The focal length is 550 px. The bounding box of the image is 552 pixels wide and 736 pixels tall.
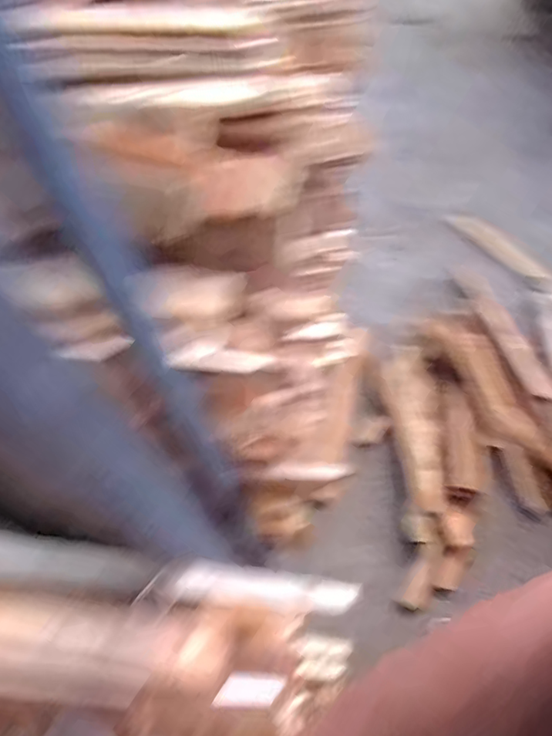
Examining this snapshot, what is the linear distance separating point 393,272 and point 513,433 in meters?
0.593

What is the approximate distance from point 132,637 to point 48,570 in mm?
90

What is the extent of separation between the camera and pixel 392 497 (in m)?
1.347

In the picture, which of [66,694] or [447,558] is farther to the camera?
[447,558]

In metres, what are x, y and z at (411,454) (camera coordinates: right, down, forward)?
(0.342, 0.217, 1.388)

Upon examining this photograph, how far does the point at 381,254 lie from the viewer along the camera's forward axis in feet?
5.483

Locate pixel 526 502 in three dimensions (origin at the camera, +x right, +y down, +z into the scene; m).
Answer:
(0.613, 0.328, 1.340)

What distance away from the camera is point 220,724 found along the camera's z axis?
400 mm

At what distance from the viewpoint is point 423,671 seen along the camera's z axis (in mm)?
302

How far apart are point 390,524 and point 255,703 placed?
987mm

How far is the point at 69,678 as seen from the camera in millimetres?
394

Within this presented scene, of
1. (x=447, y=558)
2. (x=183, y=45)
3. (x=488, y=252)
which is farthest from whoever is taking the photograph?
(x=488, y=252)

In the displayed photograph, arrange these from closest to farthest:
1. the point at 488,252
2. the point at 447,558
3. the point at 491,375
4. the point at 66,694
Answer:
the point at 66,694 < the point at 447,558 < the point at 491,375 < the point at 488,252

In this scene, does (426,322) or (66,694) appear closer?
(66,694)

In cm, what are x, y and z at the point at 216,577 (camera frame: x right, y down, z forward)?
(-4.6, 16.1, 42.2)

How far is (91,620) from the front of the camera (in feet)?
1.378

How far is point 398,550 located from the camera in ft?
4.309

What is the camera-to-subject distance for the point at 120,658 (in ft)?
1.326

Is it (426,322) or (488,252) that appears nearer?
(426,322)

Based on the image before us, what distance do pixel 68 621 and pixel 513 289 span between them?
1.538 meters

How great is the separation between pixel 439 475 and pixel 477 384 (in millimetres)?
271

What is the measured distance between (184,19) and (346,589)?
24.71 inches

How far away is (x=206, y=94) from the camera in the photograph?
0.572 meters
